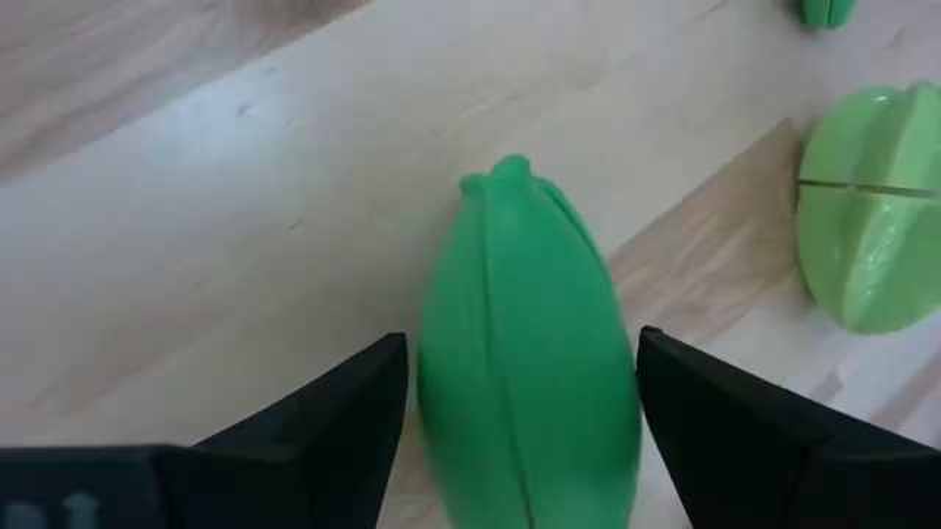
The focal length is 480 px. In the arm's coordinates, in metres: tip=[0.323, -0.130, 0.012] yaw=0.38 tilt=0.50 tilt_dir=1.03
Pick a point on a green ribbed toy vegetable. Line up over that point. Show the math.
Green ribbed toy vegetable: pixel (527, 388)
Where the gripper would land: (519, 352)
Error right in the image ≈ -0.007 m
Error up in the image ≈ -0.004 m
Image right, in the arm's axes = (cos(yaw), sin(yaw)) = (cos(0.38), sin(0.38)) = (0.929, 0.371)
Image up, in the arm's axes = (-sin(yaw), cos(yaw)) = (-0.371, 0.929)
Move = error right * image right + error up * image up = -0.007 * (0.929, 0.371) + (-0.004) * (-0.371, 0.929) = (-0.005, -0.006) m
Target = tip + move = (0.323, -0.130) + (-0.005, -0.006) = (0.318, -0.136) m
Length of the move = sqrt((-0.005)^2 + (-0.006)^2) = 0.008 m
Lined up to begin with (within 0.02 m)? 0.008 < 0.02, so yes
